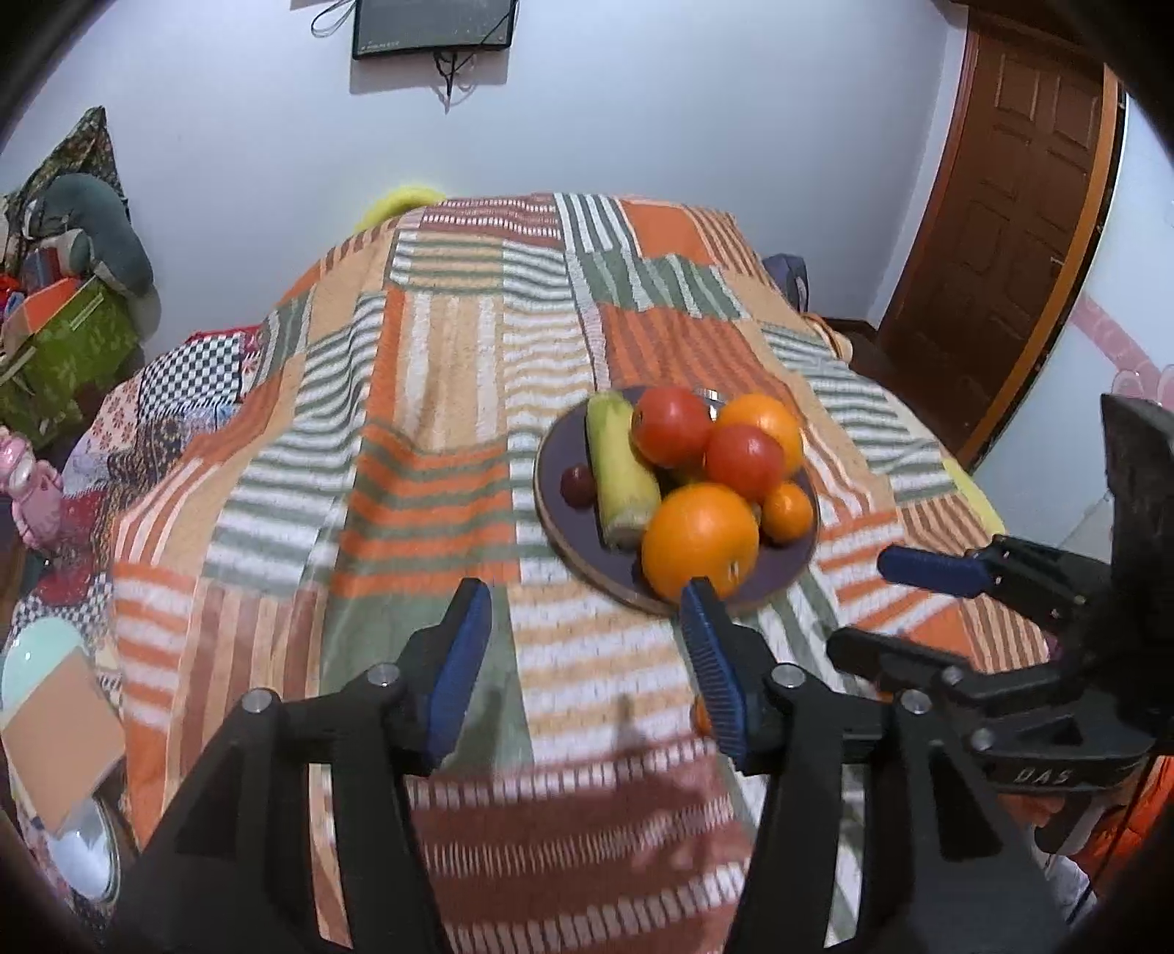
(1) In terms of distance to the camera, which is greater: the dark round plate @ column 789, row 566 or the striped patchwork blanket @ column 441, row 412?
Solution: striped patchwork blanket
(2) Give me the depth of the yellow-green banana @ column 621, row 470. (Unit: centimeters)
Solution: 26.7
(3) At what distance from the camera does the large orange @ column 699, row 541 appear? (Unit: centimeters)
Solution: 20.9
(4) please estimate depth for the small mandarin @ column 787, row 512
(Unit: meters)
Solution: 0.261
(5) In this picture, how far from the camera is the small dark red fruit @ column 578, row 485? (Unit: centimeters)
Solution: 27.1
